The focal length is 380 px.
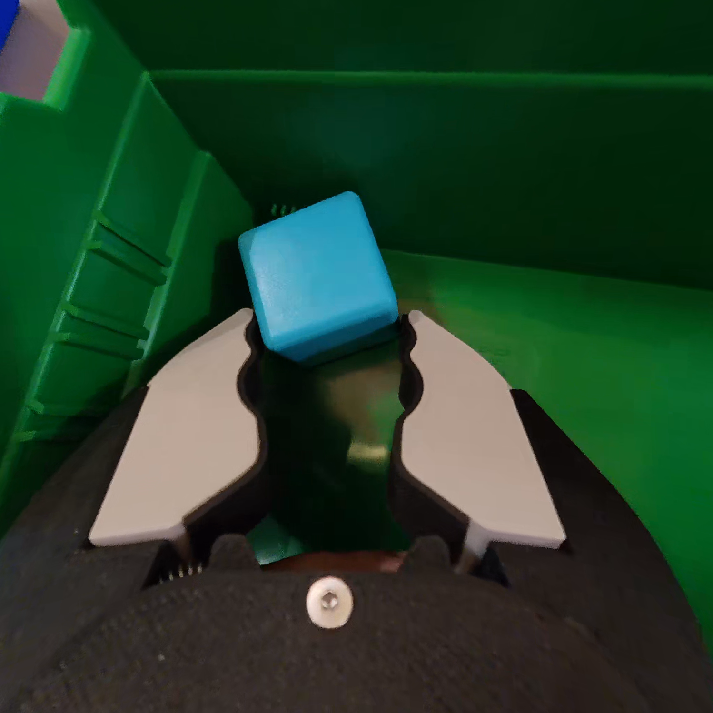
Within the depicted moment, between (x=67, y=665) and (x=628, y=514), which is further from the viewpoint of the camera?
(x=628, y=514)

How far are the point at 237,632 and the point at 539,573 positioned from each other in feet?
0.142

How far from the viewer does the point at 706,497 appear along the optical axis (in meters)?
0.126

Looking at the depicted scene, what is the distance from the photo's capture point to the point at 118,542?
0.060 meters

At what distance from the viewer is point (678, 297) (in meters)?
0.137

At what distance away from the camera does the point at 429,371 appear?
0.324 ft

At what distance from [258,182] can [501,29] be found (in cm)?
8.7

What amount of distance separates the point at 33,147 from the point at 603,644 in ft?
0.424

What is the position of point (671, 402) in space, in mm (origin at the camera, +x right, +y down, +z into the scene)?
(102, 14, 132)

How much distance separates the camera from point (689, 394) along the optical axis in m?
0.131

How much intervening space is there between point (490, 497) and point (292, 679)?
41mm

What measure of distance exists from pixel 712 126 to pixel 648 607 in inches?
3.58

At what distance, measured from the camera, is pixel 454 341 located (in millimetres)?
110

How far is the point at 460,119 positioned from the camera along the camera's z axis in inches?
3.51

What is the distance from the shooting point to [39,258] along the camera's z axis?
0.079 m

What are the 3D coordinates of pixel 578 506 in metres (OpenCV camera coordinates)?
(0.038, 0.025, 0.069)

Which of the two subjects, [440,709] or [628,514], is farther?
[628,514]

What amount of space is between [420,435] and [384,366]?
0.070 metres

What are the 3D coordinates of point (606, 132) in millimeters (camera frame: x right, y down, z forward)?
(54, -50, 86)

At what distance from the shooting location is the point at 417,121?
0.301 ft
